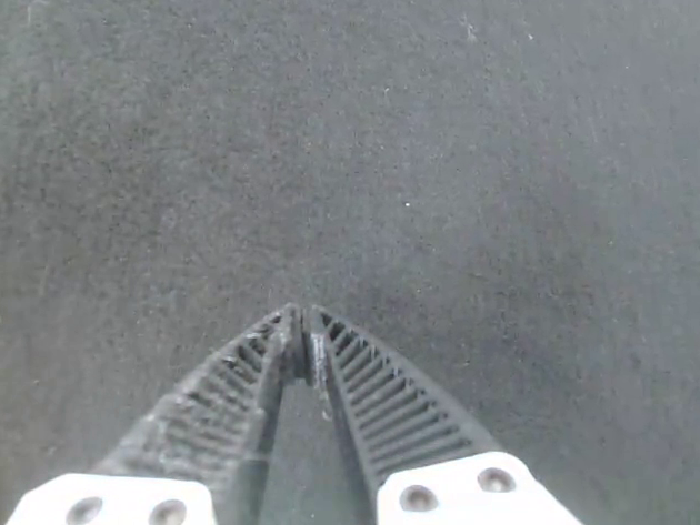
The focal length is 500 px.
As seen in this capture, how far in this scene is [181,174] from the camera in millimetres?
172

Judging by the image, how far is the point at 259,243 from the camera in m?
0.170

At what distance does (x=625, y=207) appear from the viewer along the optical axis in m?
0.202

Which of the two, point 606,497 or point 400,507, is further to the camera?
point 606,497

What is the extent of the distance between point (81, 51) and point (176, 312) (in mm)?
100

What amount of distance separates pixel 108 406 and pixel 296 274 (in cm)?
6.9

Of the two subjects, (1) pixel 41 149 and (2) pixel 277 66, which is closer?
(1) pixel 41 149

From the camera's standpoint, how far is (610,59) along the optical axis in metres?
0.219

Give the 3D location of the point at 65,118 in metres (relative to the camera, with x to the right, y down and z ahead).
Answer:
(-0.097, -0.049, 0.170)

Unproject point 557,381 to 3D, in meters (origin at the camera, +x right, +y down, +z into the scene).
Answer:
(0.072, 0.041, 0.178)

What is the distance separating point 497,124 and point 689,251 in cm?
9.2

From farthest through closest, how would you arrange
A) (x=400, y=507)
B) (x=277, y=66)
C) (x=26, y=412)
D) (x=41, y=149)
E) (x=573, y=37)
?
(x=573, y=37) > (x=277, y=66) > (x=41, y=149) > (x=26, y=412) > (x=400, y=507)

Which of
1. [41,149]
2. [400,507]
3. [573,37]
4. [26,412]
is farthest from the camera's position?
[573,37]

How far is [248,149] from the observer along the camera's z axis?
0.587 feet

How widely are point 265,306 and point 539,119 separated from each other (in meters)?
0.134

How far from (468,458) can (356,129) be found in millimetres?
136

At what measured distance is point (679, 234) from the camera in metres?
0.204

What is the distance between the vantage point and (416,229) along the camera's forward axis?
18.3 cm

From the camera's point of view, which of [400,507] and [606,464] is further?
[606,464]

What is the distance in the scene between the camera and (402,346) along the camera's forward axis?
17.0 centimetres

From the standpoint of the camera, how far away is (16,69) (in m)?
0.171

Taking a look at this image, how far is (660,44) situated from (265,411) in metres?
0.239

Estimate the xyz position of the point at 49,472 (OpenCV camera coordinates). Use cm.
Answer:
(-8.5, 5.9, 14.3)
